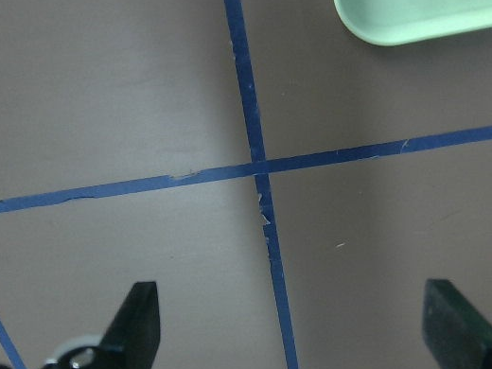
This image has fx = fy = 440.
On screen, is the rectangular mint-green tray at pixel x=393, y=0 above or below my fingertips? above
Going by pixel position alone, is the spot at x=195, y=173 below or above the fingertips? above
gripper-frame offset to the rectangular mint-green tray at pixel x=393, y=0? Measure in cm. right by 6.5 centimetres; up by 12.2 centimetres; forward by 13.1 centimetres
